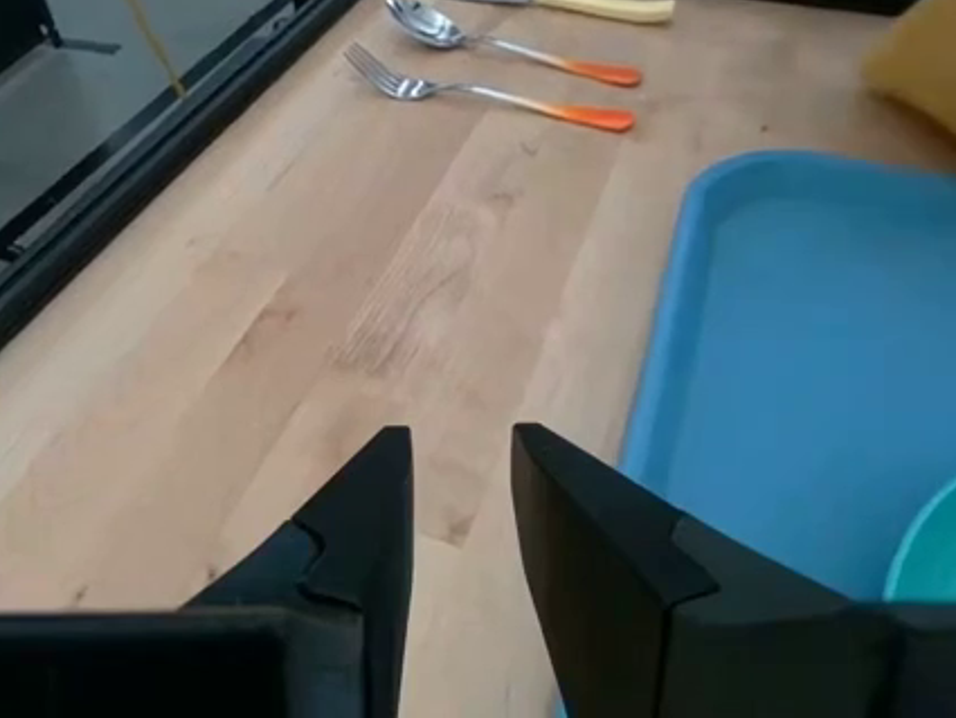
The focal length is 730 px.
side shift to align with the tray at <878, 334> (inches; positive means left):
-8.9
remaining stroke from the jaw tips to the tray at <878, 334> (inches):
9.1
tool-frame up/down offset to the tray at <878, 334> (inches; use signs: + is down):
2.7
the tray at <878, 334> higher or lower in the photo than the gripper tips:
higher
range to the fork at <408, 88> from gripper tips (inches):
17.7
